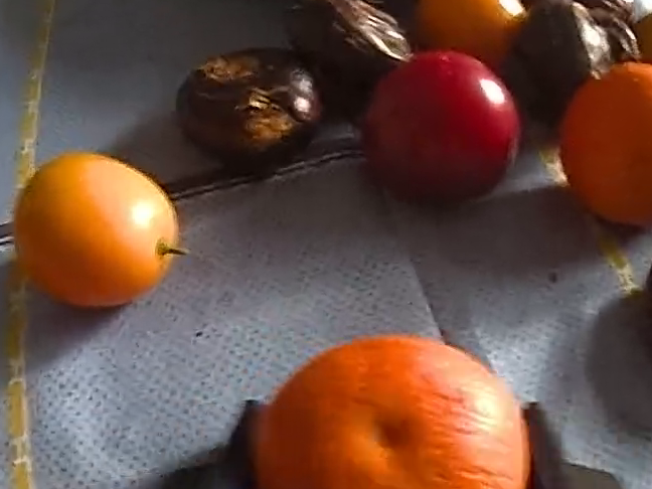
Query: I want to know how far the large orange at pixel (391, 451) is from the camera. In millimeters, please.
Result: Depth: 87 millimeters.
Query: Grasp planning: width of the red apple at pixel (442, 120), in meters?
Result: I'd estimate 0.040 meters.
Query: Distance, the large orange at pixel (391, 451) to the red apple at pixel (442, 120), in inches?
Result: 3.5 inches or so.
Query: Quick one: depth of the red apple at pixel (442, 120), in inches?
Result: Estimated at 5.9 inches.
